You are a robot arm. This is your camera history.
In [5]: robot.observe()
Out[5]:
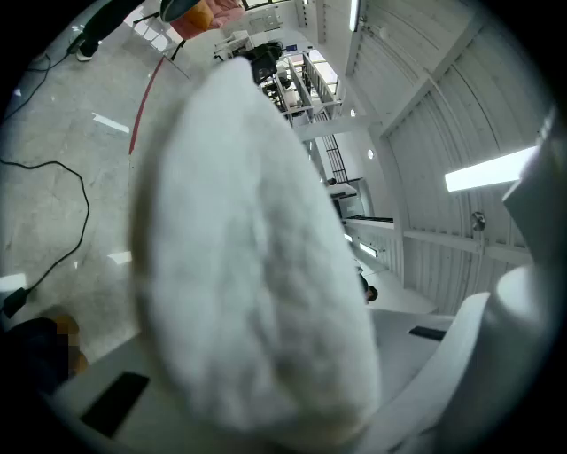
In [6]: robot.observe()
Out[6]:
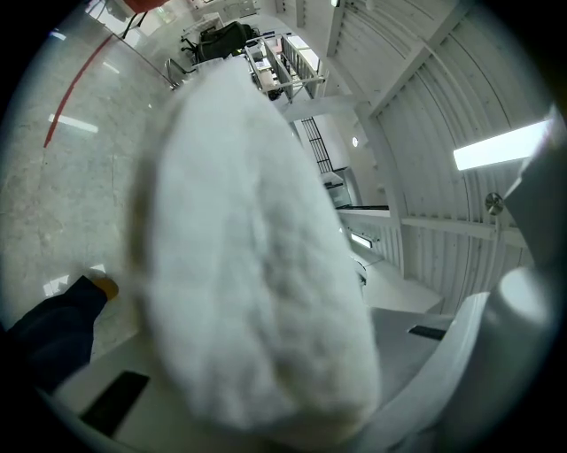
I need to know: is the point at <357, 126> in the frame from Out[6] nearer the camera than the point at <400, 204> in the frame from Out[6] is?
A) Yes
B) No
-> B
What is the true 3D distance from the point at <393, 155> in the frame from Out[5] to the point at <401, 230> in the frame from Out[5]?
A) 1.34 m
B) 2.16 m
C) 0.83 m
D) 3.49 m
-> A
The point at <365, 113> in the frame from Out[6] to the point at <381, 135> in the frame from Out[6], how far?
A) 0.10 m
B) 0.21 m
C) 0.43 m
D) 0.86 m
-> C
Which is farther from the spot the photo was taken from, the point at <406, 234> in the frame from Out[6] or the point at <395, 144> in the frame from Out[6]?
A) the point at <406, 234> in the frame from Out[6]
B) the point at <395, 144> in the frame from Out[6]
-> A
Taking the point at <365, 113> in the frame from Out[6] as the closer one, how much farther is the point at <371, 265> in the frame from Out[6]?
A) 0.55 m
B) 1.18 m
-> B
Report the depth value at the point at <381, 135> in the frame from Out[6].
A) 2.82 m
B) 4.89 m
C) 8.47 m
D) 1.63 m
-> D
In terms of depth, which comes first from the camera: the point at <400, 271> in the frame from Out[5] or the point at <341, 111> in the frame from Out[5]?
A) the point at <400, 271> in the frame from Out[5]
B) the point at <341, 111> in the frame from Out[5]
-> A
